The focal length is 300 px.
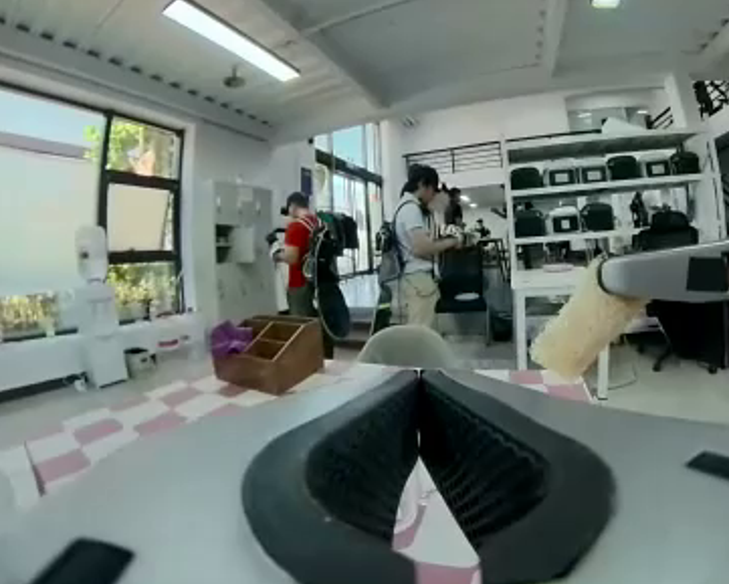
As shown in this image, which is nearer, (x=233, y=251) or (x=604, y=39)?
(x=604, y=39)

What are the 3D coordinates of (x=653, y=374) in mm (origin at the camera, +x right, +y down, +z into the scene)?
(1929, 695, 1577)

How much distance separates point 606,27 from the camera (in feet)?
4.870

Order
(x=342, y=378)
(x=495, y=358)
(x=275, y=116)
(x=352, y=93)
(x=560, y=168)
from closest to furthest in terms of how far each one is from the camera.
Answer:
(x=342, y=378)
(x=560, y=168)
(x=495, y=358)
(x=352, y=93)
(x=275, y=116)

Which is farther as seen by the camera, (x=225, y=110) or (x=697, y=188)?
(x=225, y=110)

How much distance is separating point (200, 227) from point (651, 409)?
13.313 feet

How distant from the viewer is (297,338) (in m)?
0.654

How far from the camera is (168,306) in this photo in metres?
3.379

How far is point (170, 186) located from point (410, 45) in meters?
3.081

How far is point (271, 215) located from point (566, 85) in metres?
3.754

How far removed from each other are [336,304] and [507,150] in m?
1.980

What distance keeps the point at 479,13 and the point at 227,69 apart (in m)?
2.481

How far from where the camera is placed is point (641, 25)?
1323 millimetres

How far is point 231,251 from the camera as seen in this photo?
329.5cm

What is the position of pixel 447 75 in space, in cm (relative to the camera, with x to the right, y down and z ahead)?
(85.8, -235.0, 269.2)

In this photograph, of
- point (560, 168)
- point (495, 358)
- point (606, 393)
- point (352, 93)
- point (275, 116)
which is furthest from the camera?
point (275, 116)

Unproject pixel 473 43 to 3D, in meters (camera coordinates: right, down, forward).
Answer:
(0.952, -2.262, 2.071)

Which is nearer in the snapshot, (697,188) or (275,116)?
(697,188)

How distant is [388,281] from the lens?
199.5 centimetres

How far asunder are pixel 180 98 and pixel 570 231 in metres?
4.256

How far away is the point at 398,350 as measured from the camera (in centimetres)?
101.7

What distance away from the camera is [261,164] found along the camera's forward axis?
13.336 ft

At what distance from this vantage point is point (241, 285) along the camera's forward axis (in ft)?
11.167
